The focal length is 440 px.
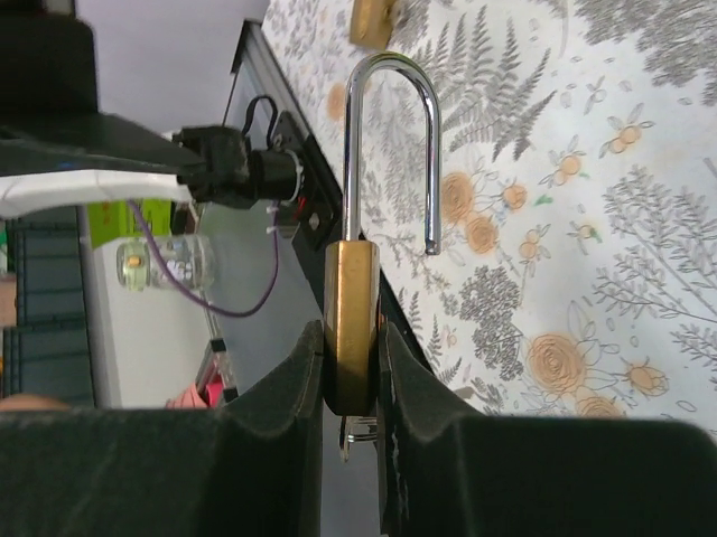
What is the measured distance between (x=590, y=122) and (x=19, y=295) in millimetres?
2986

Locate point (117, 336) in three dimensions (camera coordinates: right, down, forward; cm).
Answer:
(-125.7, 32.7, 227.1)

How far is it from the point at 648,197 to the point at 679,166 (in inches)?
0.81

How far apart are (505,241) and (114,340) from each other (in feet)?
7.88

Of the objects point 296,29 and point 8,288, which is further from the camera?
point 8,288

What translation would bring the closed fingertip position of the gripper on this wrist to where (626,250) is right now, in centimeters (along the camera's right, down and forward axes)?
(15.4, -3.2, 9.9)

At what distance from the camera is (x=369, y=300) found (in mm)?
118

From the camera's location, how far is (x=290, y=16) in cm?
57.3

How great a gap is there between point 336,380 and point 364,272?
0.096 feet

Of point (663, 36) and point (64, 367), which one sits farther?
point (64, 367)

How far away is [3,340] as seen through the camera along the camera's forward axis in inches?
90.65

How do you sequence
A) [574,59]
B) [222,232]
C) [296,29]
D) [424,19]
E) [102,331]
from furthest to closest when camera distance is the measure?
[102,331], [222,232], [296,29], [424,19], [574,59]

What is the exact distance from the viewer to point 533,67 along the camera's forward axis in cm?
28.9

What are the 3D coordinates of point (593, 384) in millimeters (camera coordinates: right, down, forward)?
(144, 68, 268)

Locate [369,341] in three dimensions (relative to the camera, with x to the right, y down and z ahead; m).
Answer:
(0.003, 0.018, 0.116)

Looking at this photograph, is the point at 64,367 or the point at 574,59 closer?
the point at 574,59

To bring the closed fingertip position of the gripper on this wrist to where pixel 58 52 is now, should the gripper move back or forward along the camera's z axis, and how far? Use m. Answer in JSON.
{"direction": "forward", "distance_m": 0.044}

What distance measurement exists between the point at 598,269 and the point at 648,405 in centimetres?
8.1

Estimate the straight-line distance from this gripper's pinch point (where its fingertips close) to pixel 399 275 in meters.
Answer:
0.27

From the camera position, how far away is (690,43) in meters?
0.22

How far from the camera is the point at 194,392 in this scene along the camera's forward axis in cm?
100.1

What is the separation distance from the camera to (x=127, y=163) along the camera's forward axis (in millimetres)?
178

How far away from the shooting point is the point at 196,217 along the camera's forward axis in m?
1.01

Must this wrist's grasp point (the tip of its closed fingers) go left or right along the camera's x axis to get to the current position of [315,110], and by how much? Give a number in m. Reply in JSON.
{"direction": "left", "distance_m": 0.051}

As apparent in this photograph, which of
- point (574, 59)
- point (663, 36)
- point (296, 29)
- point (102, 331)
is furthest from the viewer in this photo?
point (102, 331)

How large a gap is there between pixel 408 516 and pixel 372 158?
0.41 metres

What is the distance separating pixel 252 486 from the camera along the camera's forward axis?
47mm
